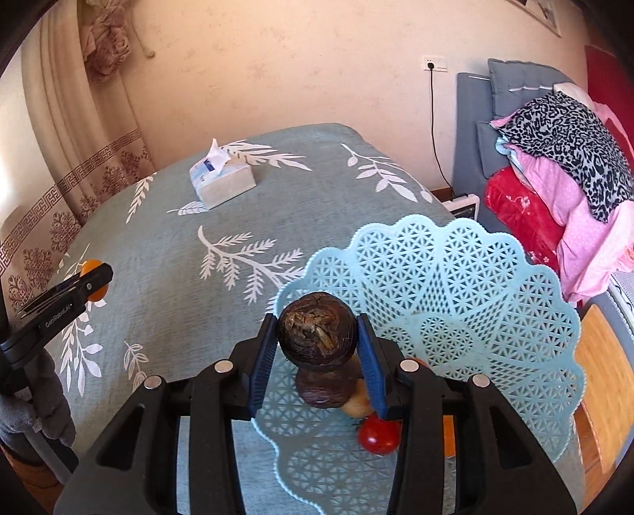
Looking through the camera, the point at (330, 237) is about 273 mm away.
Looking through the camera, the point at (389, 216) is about 271 mm away.
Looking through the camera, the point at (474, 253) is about 166 mm away.
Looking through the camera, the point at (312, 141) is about 473 mm away.
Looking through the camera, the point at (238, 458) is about 126 mm away.
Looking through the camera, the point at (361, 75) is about 914 mm away.
